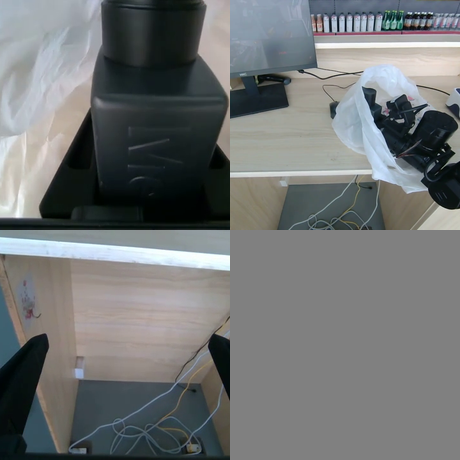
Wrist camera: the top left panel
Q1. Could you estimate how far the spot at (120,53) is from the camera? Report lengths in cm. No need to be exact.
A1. ~6 centimeters

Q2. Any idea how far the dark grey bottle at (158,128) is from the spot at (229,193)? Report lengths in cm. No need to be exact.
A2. ~4 centimeters

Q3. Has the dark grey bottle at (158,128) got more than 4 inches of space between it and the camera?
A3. nope

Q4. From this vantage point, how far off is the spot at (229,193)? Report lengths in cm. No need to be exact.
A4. ~7 centimeters

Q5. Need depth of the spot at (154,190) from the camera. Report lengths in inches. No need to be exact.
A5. ~3 inches

